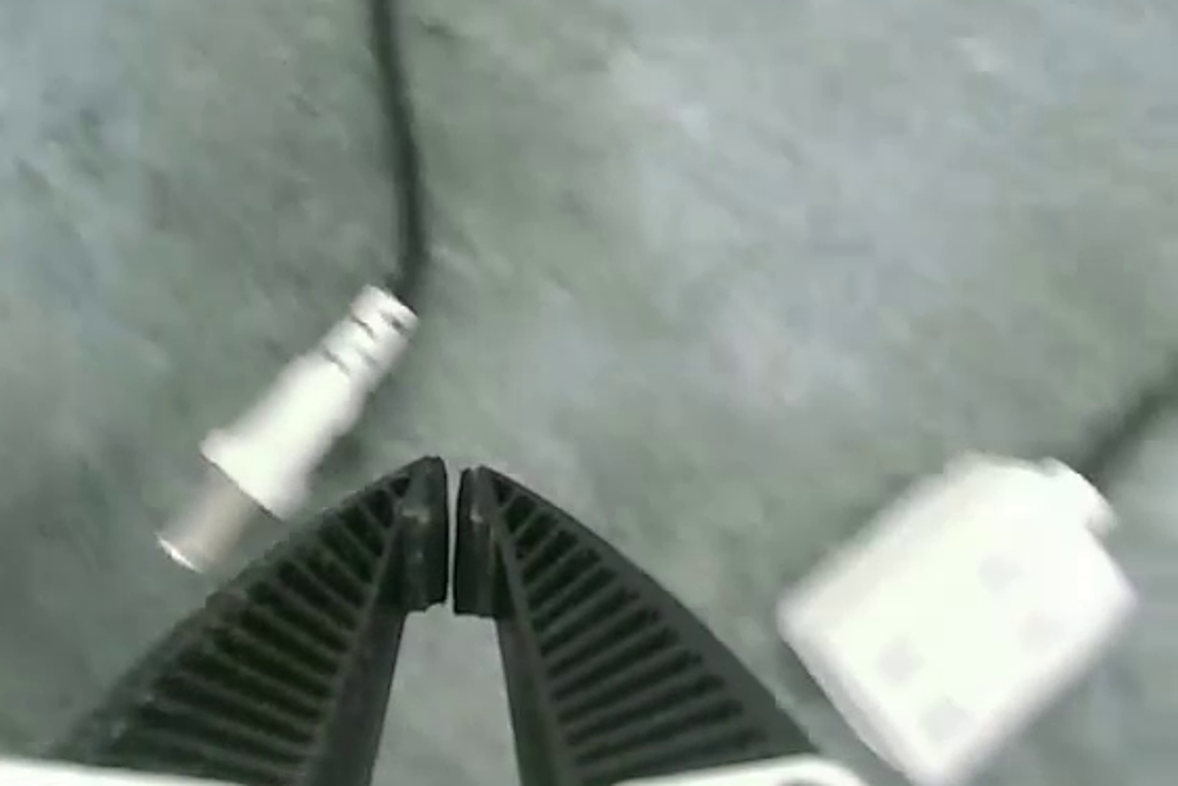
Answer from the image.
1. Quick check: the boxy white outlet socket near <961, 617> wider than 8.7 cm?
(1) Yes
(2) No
(2) No
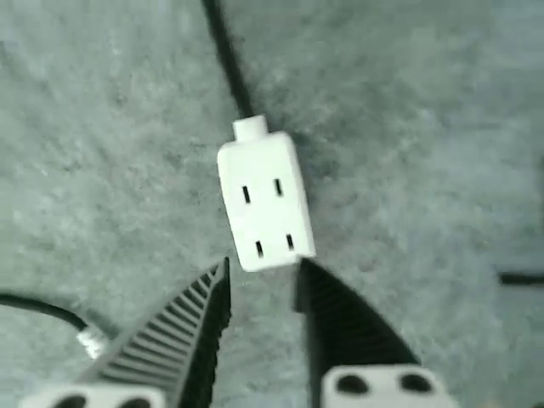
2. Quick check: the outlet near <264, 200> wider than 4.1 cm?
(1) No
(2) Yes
(1) No
